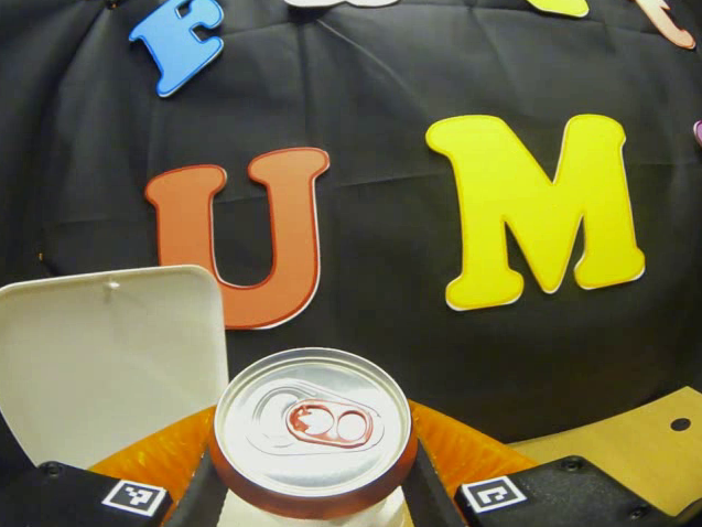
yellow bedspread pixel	No yellow bedspread in this image
